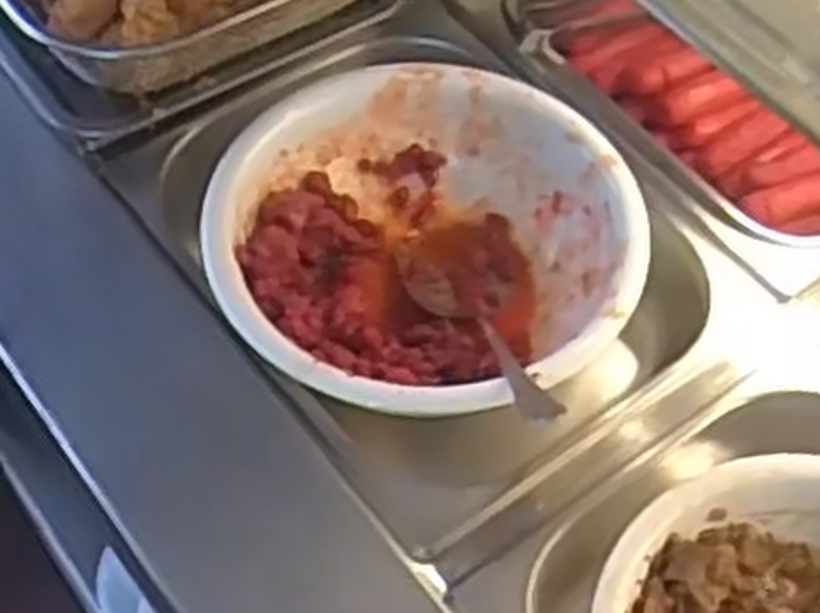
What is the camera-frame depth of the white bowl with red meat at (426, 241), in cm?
74.6
